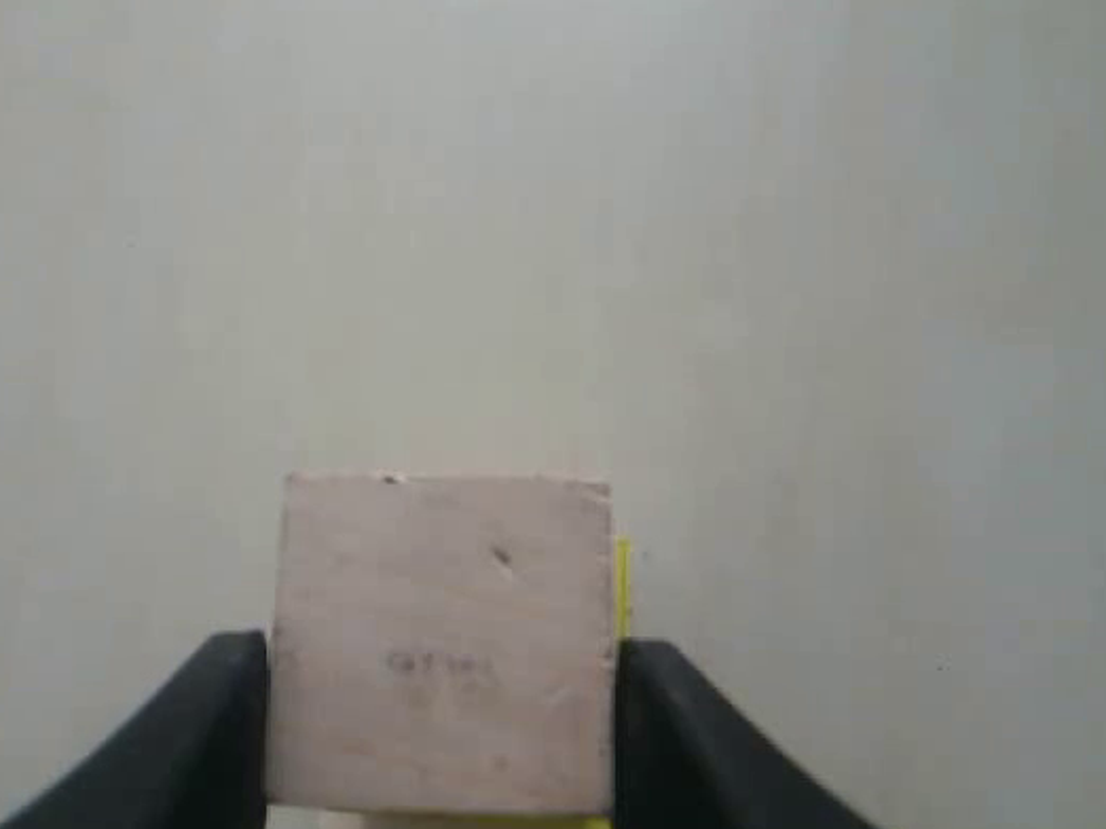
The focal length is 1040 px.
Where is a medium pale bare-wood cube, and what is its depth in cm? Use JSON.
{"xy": [417, 696], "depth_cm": 9.9}
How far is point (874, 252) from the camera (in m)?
0.376
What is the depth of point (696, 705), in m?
0.101
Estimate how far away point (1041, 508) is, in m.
0.349
